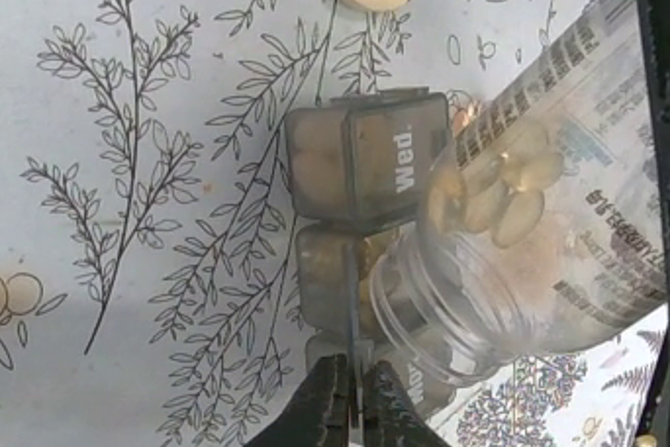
**Question:** How far are the gripper fingertips from the bottle at pixel column 527, row 253?
**Answer:** 1.6 inches

